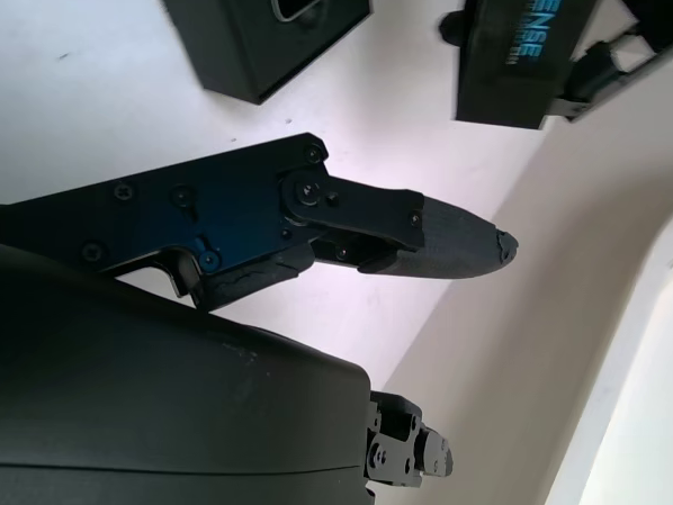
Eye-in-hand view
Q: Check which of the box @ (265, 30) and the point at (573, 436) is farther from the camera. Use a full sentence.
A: As for the box @ (265, 30) and the point at (573, 436), the farther away is the point at (573, 436).
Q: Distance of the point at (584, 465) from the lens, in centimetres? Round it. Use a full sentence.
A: Looking through the camera, the point at (584, 465) is about 55 centimetres away.
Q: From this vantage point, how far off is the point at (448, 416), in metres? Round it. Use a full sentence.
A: The point at (448, 416) has a depth from the camera of 0.67 metres.
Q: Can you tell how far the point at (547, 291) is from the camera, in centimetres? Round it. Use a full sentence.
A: From the lens, the point at (547, 291) is about 77 centimetres away.
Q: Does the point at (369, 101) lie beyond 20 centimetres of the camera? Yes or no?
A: Yes.
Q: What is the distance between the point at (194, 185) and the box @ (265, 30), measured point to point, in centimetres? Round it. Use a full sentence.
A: The distance from the point at (194, 185) to the box @ (265, 30) is 12 centimetres.
